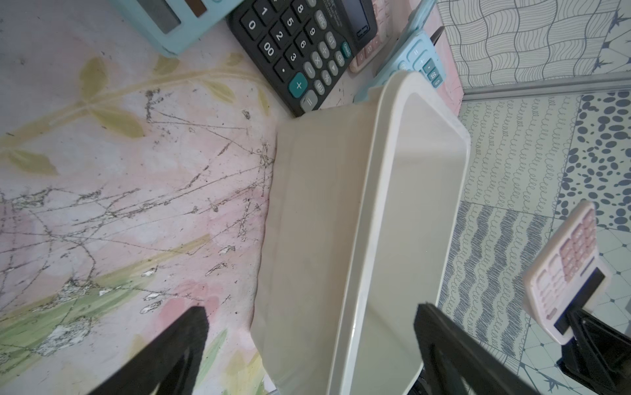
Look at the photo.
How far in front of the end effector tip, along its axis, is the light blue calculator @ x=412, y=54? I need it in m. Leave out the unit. 0.264
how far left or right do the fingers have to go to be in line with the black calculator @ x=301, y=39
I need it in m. 0.010 to the left
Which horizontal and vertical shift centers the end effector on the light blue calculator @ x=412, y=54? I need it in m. 0.130 to the right; 0.108 up
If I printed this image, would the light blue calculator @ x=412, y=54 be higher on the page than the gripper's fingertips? yes
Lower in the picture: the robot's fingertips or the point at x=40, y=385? the point at x=40, y=385
